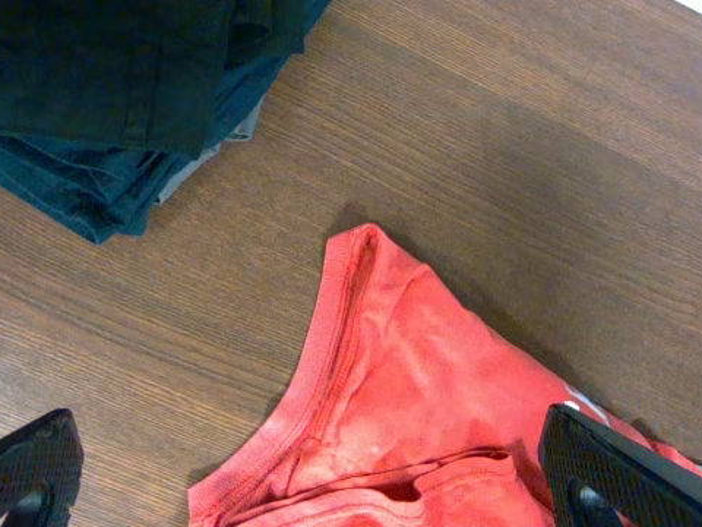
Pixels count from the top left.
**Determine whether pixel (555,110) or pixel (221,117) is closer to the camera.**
pixel (221,117)

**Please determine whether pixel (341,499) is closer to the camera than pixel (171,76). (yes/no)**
no

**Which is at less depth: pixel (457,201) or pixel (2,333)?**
pixel (2,333)

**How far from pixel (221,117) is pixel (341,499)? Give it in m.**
0.243

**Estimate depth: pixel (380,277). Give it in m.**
0.309

